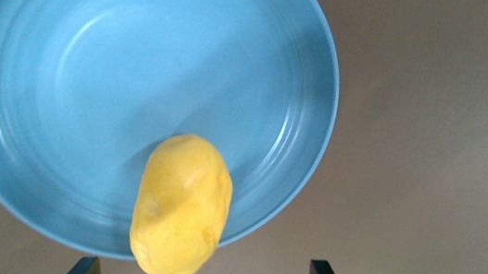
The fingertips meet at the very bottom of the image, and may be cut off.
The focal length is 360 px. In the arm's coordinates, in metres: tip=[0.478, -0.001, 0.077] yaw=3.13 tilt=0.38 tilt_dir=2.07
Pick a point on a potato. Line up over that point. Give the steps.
Potato: at (185, 188)
Going straight down, the gripper lands at: (200, 230)
Gap right in the picture ~ -0.005 m
Gap up in the picture ~ 0.022 m
Picture right, in the arm's axes = (cos(yaw), sin(yaw)) = (cos(3.13), sin(3.13)) = (-1.000, 0.012)
Picture up, in the arm's axes = (-sin(yaw), cos(yaw)) = (-0.012, -1.000)
Move = gap right * picture right + gap up * picture up = -0.005 * (-1.000, 0.012) + 0.022 * (-0.012, -1.000) = (0.005, -0.022) m
New position = tip + move = (0.478, -0.001) + (0.005, -0.022) = (0.483, -0.023) m
Distance to move = sqrt(0.005**2 + (-0.022)**2) = 0.023 m
Lined up already (within 0.02 m)? 0.023 >= 0.02, so no
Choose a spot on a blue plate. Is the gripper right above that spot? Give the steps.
Blue plate: at (121, 32)
Going straight down, the gripper lands at: (200, 230)
Gap right in the picture ~ -0.031 m
Gap up in the picture ~ 0.094 m
Picture right, in the arm's axes = (cos(yaw), sin(yaw)) = (cos(3.13), sin(3.13)) = (-1.000, 0.012)
Picture up, in the arm's axes = (-sin(yaw), cos(yaw)) = (-0.012, -1.000)
Move = gap right * picture right + gap up * picture up = -0.031 * (-1.000, 0.012) + 0.094 * (-0.012, -1.000) = (0.030, -0.094) m
New position = tip + move = (0.478, -0.001) + (0.030, -0.094) = (0.508, -0.095) m
Distance to move = sqrt(0.030**2 + (-0.094)**2) = 0.099 m
Lined up (within 0.02 m)? 0.099 >= 0.02, so no
